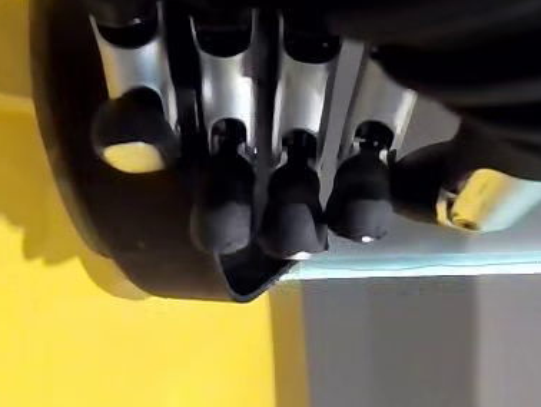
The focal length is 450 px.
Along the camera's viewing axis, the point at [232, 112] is 0.116m out.
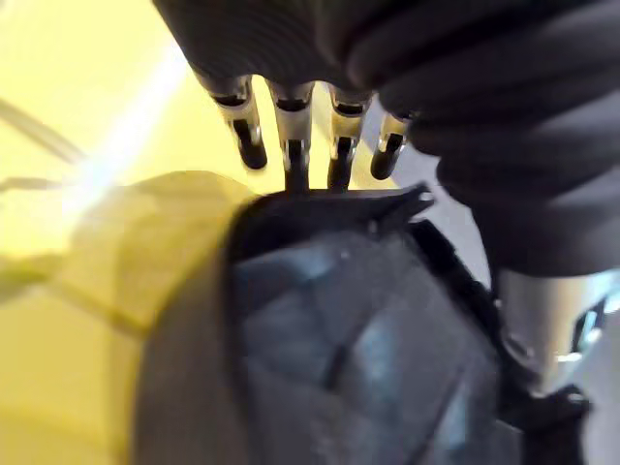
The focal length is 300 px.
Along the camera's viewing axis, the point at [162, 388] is 0.121m out.
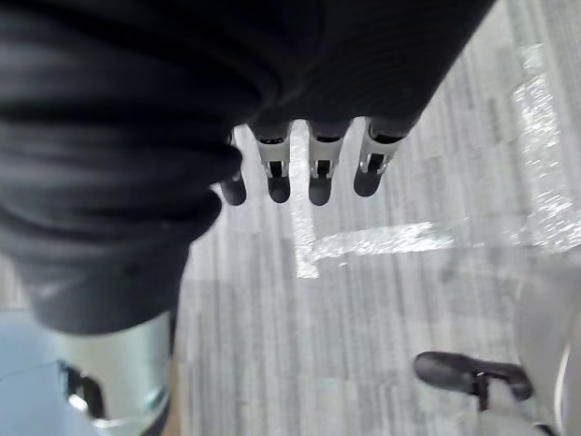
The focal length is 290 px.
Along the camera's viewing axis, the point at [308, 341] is 0.753m out.
